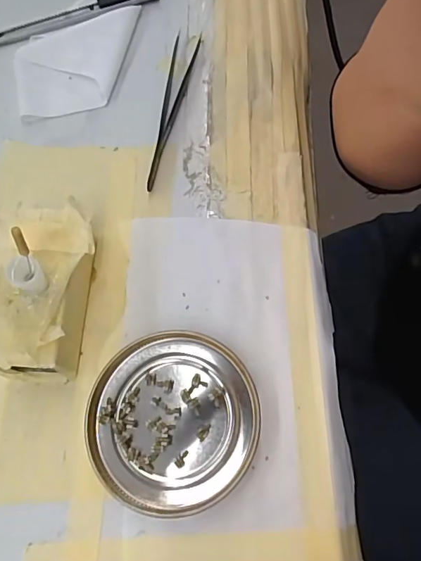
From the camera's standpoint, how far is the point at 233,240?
0.832ft

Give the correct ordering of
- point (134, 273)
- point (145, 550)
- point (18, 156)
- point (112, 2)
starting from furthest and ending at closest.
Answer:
point (112, 2), point (18, 156), point (134, 273), point (145, 550)

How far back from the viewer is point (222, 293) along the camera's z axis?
0.245 m

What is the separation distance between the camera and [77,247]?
0.219 m

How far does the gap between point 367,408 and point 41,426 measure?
23.7 centimetres

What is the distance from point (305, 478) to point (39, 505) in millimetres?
122

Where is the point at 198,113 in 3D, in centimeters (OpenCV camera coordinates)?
(-0.8, -11.0, 28.4)

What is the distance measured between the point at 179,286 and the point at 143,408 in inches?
2.55

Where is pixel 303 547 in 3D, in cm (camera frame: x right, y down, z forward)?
(4.1, 11.5, 20.5)

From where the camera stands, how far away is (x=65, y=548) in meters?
0.211

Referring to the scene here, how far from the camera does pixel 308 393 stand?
226mm

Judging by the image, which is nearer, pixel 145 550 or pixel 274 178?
pixel 145 550

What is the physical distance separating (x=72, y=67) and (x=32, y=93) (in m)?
0.033

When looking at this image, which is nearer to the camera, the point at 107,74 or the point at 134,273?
the point at 134,273

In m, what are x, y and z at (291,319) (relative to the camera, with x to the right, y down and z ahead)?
(0.043, 0.019, 0.237)

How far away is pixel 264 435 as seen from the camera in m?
0.221

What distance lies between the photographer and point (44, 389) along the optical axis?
23.2 cm

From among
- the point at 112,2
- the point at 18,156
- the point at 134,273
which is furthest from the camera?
the point at 112,2

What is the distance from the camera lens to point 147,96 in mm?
291

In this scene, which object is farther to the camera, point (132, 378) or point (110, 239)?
point (110, 239)

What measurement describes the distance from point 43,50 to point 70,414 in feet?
0.784

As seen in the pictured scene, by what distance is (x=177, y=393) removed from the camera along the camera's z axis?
22.9 cm

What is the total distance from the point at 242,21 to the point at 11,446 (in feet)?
0.962
